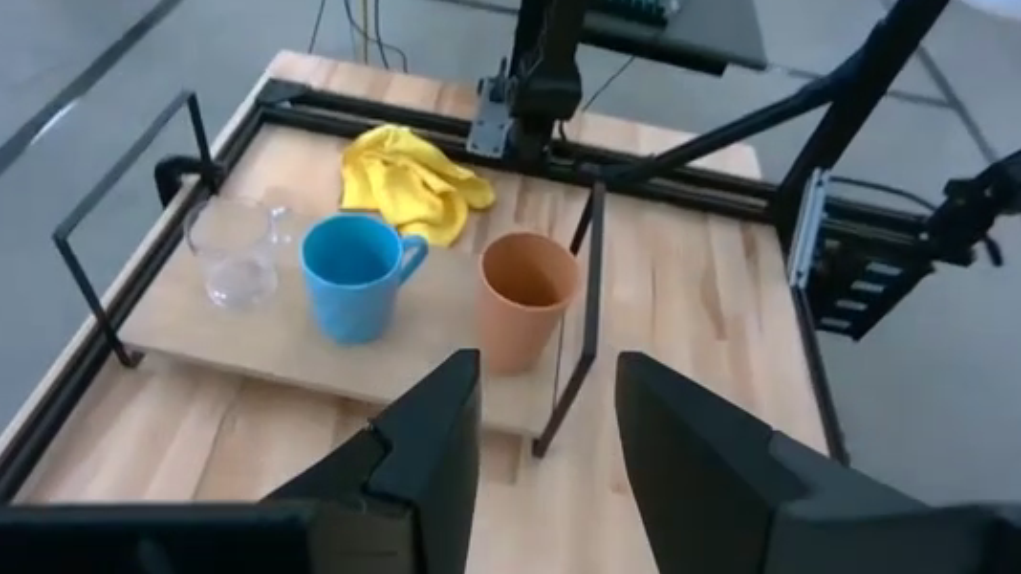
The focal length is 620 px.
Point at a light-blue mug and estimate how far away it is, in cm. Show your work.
Pixel: (360, 264)
Edges: (320, 329), (379, 221)
Size in the image = sqrt((379 - 320)^2 + (329 - 221)^2) = 123 px
Actual size ≈ 11.2 cm
Distance = focal length * actual size / size in the image = 620 * 11.2 / 123 = 56.5 cm
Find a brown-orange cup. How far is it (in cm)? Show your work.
Pixel: (530, 264)
Edges: (521, 371), (532, 234)
Size in the image = sqrt((532 - 521)^2 + (371 - 234)^2) = 137 px
Actual size ≈ 13.1 cm
Distance = focal length * actual size / size in the image = 620 * 13.1 / 137 = 59.3 cm
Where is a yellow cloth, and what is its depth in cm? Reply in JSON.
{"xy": [402, 178], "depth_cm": 77.0}
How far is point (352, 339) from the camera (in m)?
0.582
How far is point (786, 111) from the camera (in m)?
0.738
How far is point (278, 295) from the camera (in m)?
0.615
